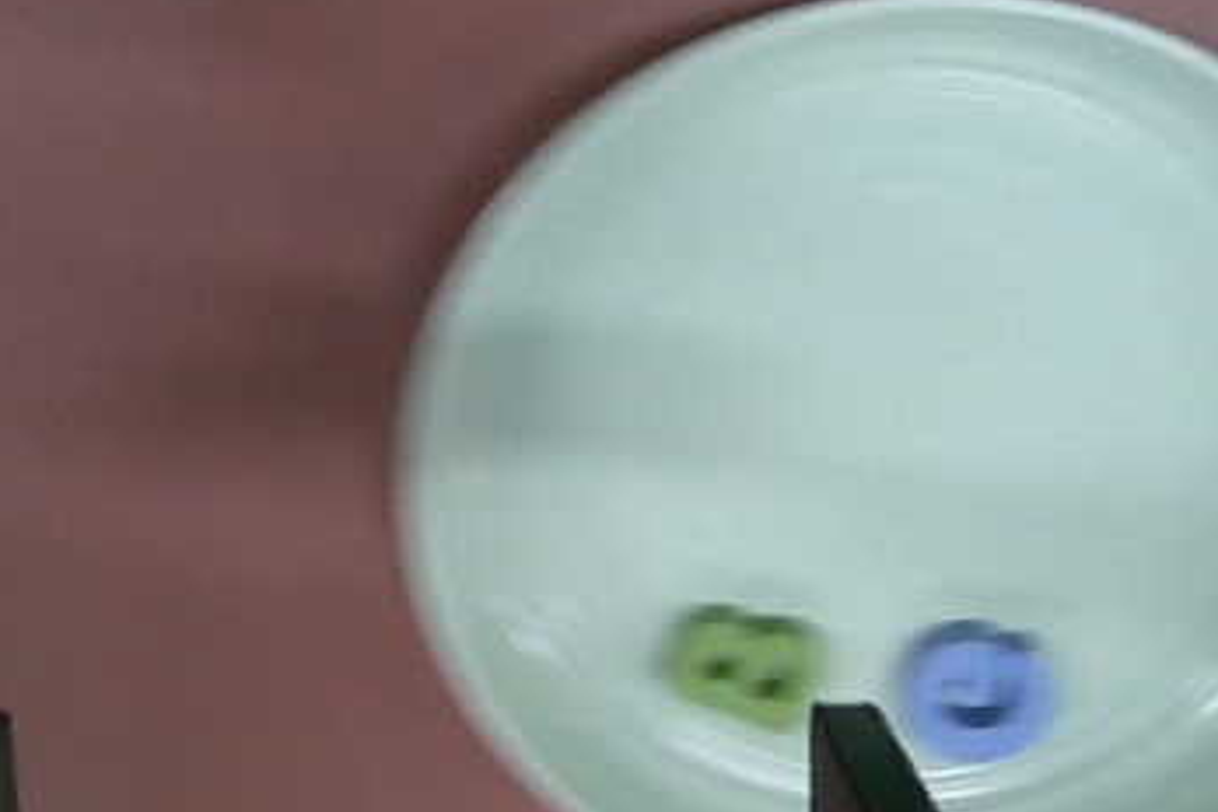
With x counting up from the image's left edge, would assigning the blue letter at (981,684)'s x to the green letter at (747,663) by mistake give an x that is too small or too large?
too large

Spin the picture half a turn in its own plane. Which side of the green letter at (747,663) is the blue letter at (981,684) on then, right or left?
left

